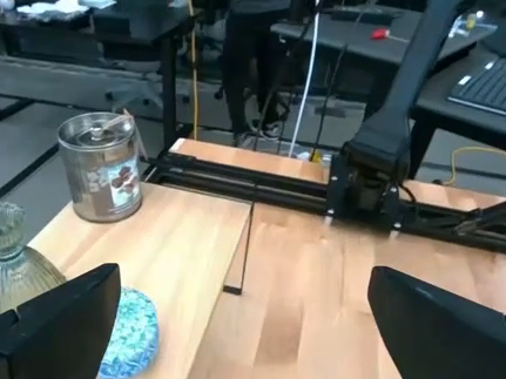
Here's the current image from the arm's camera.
1. Relative to the gripper, where exactly is the blue patterned holder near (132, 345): left/right, above/below, ahead/behind, in mm? Use signs: + is right and up and forward.
[-60, -109, 107]
